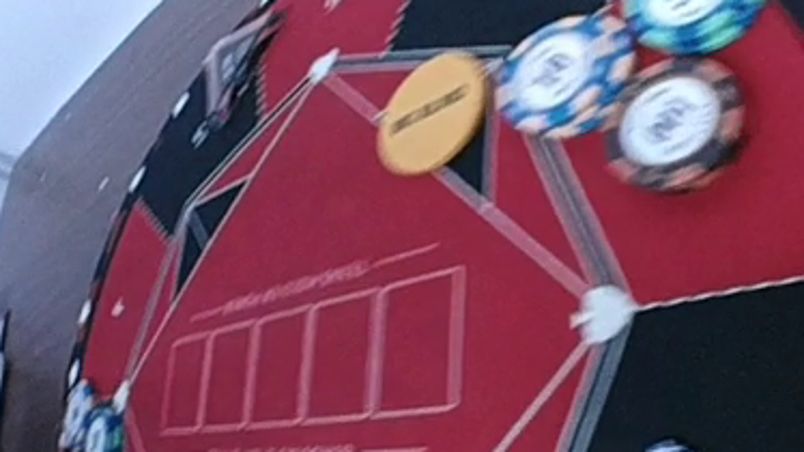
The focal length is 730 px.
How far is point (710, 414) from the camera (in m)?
0.168
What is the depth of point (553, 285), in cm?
20.9
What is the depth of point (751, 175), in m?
0.177
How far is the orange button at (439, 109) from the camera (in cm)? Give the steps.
Actual size ≈ 5.3 cm
Endpoints: (384, 165), (484, 64)
Size in pixels = √((484 − 384)² + (165 − 64)²) = 142 px
Distance from the camera = focal length × actual size ÷ size in pixels = 730 × 5.3 ÷ 142 = 27.2 cm
